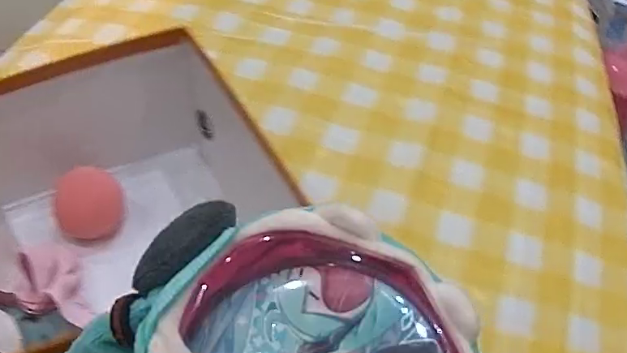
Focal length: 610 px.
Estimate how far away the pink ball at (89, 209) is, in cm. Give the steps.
Actual span ≈ 5.4 cm
Edges: (89, 165), (89, 243)
Apparent span = 243 - 165 = 78 px
Depth = focal length × actual span / apparent span = 610 × 5.4 / 78 = 42.2 cm
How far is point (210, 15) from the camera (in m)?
0.61
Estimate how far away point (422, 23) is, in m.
0.63
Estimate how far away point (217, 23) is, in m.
0.60
